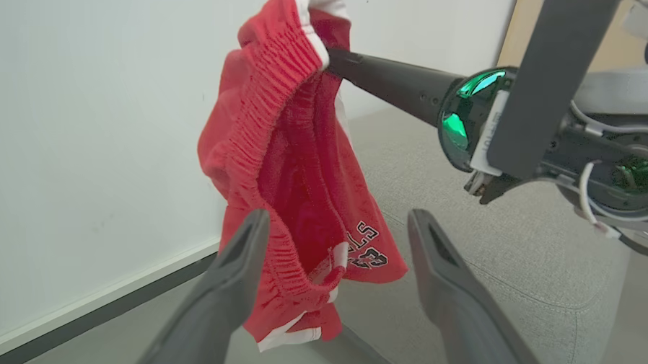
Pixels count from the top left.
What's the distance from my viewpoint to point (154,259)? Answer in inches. 26.2
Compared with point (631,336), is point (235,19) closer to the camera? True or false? true
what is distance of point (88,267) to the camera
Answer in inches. 22.7
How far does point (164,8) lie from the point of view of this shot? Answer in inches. 20.6
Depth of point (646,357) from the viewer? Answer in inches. 25.9
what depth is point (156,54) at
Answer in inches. 21.3
